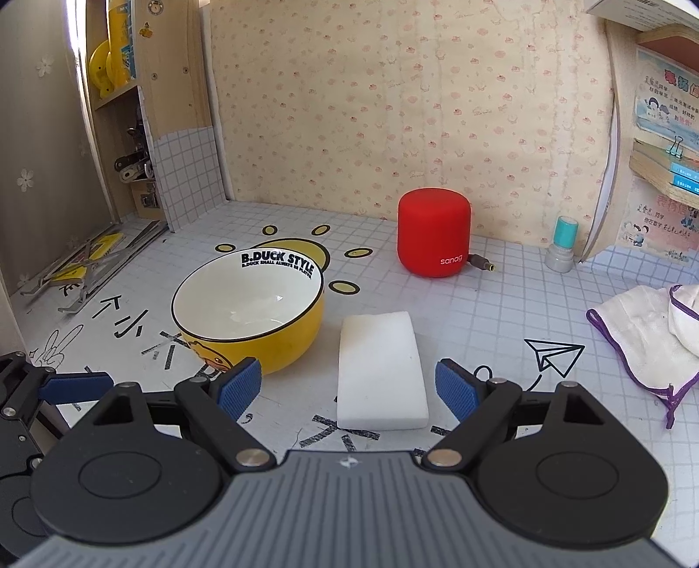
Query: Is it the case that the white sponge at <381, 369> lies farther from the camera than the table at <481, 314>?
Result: No.
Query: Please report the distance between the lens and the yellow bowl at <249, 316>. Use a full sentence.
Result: The yellow bowl at <249, 316> appears at a camera distance of 26.7 cm.
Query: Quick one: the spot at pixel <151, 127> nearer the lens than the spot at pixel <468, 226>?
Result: No.
